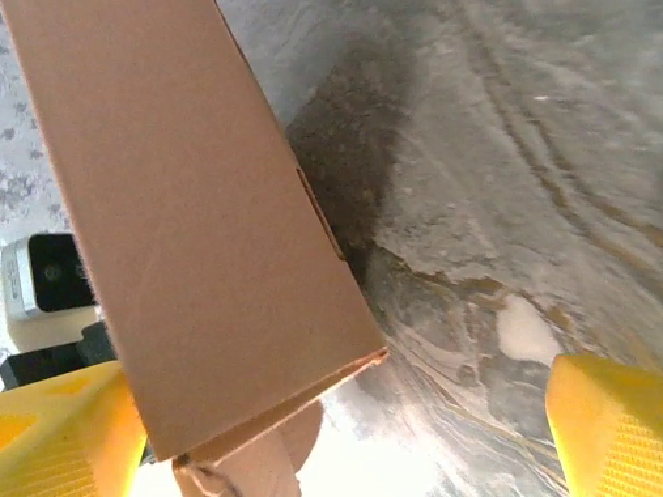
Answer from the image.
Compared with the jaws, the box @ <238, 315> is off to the left.
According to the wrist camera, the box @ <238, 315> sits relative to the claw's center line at 1.6 cm up.
